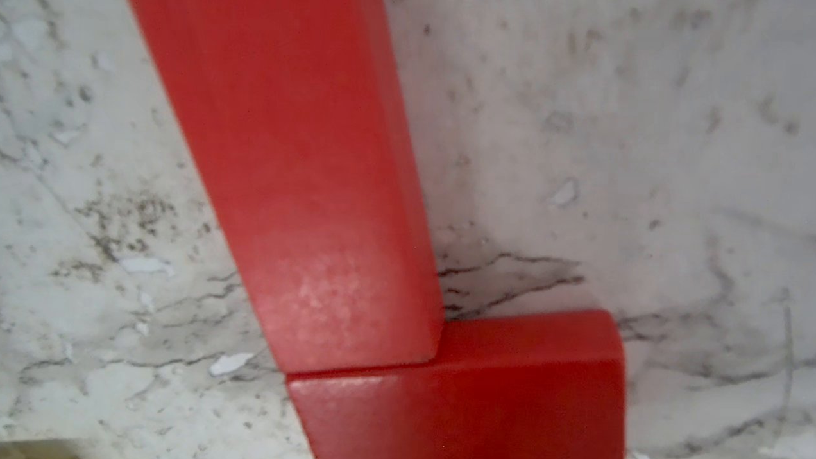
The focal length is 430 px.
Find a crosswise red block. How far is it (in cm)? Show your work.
Position in the image: (471, 402)
Endpoints: (294, 405), (624, 397)
Size in the image = √((624 − 294)² + (405 − 397)²) = 330 px
Real size ≈ 5.8 cm
Distance = focal length × real size / size in the image = 430 × 5.8 / 330 = 7.6 cm
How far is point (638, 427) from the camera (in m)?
0.093
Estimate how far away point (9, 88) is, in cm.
7.5
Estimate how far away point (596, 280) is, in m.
0.079
